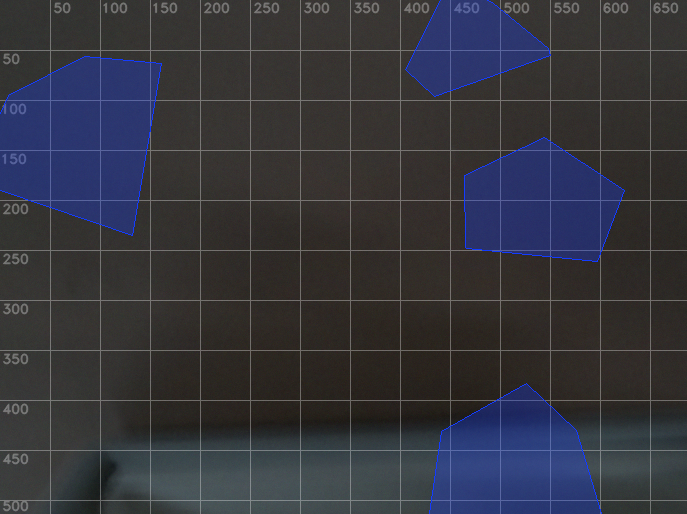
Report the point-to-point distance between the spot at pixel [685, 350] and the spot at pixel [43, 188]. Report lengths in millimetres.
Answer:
My estimate is 255 mm.
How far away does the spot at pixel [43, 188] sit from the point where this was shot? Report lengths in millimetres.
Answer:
About 321 mm from the camera.
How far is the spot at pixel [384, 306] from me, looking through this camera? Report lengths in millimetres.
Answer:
Approximately 322 mm.
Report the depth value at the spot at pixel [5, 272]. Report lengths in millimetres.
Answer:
340 mm from the camera.
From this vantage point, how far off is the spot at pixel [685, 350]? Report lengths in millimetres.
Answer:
The depth is 310 mm.
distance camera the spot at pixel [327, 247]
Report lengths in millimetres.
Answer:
The depth is 315 mm.
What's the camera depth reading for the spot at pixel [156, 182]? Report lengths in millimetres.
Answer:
314 mm from the camera.
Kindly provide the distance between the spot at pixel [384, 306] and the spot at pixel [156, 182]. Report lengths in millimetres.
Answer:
Approximately 97 mm.
